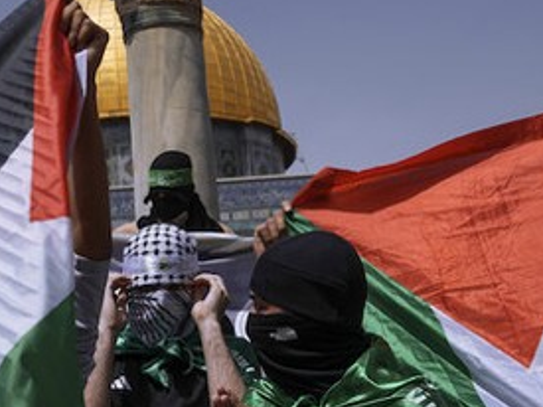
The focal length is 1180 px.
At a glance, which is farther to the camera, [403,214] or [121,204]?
[121,204]

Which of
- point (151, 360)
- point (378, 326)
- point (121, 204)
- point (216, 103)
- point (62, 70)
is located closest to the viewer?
point (62, 70)

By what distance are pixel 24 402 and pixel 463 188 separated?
274 cm

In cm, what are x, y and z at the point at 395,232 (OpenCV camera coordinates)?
(48, 11, 469)

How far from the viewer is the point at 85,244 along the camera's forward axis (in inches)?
120

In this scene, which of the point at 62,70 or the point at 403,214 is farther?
the point at 403,214

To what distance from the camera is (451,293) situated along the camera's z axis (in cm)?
440

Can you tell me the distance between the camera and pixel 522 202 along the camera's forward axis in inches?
184

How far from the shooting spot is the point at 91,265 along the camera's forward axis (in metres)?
3.06

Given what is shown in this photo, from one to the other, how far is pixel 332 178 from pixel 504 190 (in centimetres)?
69

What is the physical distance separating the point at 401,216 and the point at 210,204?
3.80 meters

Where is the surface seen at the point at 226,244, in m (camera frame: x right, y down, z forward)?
(-0.19, 0.17, 5.02)

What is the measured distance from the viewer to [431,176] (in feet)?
16.2

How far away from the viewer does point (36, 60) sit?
304 cm

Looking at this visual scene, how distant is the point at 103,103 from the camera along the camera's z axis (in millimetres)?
44859

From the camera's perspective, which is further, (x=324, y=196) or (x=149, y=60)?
(x=149, y=60)

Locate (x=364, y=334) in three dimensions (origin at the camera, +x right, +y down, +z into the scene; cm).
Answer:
(26, 36, 332)

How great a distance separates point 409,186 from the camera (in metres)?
4.91

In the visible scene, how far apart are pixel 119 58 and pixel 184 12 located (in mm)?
38320

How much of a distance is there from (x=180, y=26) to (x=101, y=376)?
548 cm

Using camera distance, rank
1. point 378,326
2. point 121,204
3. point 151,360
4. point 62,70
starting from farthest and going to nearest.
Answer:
point 121,204
point 378,326
point 151,360
point 62,70

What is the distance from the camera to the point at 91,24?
10.4ft

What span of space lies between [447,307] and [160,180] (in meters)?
1.41
